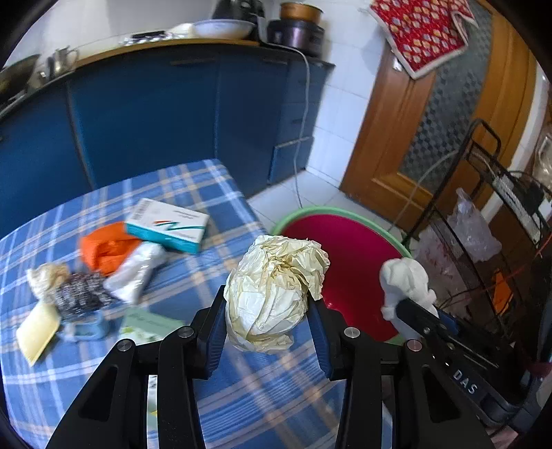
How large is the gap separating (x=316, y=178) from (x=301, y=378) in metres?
1.40

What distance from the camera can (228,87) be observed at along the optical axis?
0.60 meters

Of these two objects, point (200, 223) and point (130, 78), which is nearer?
point (200, 223)

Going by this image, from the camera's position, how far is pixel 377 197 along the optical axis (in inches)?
45.67

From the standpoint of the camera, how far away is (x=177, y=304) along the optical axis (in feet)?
0.61

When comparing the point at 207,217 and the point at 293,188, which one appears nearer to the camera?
the point at 207,217

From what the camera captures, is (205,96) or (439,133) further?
(439,133)

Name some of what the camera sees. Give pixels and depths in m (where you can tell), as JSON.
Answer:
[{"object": "yellow card", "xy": [36, 332]}, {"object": "teal-white box", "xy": [168, 224], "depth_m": 0.213}, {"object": "blue plaid tablecloth", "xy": [206, 397], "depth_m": 0.133}, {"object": "clear wrapper", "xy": [137, 273]}, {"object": "black wire rack", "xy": [500, 215]}, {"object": "crumpled cream paper ball", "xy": [273, 294], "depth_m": 0.095}]

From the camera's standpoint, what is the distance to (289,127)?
3.368 ft

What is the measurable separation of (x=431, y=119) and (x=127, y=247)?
1.24m

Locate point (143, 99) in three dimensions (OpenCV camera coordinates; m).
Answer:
(-0.345, -0.369, 0.410)

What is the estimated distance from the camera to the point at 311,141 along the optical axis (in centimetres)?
128.1

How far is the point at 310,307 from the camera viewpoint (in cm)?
10.0

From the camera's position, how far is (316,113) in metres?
1.14

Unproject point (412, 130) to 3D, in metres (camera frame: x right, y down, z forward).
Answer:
(0.725, -0.542, 0.816)

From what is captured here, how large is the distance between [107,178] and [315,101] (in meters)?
1.12

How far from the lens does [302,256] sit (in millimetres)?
111

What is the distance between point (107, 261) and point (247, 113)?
78.4 centimetres
